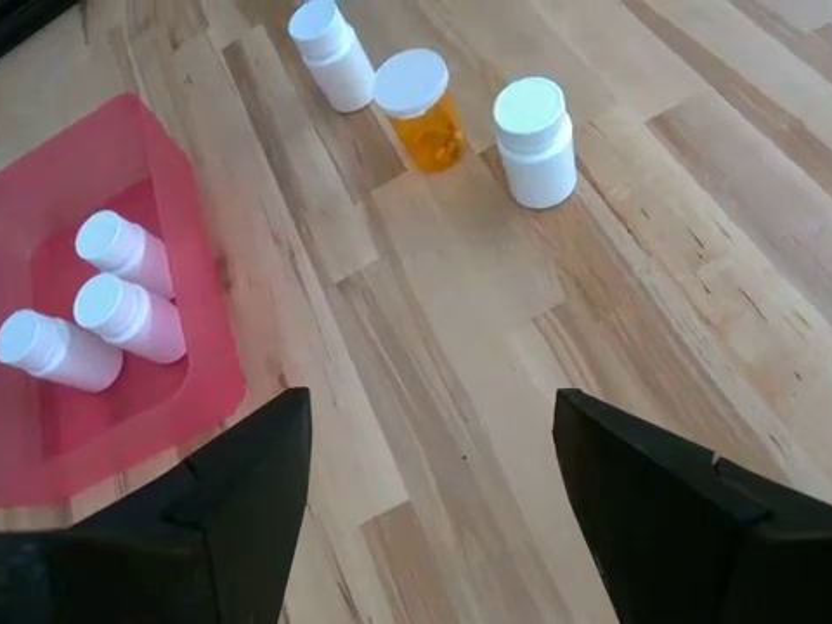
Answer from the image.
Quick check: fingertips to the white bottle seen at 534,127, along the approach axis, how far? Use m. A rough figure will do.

Something like 0.20 m.

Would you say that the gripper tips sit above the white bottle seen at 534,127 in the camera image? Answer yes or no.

No.

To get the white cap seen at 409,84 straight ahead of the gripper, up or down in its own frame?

It's up in the gripper's frame.

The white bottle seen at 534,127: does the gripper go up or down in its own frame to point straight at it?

The gripper should go up.

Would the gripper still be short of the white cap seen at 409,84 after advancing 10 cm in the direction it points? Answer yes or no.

yes

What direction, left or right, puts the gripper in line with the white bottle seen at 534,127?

Hmm, right.

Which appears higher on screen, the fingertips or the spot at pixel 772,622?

The fingertips are higher in the shot.

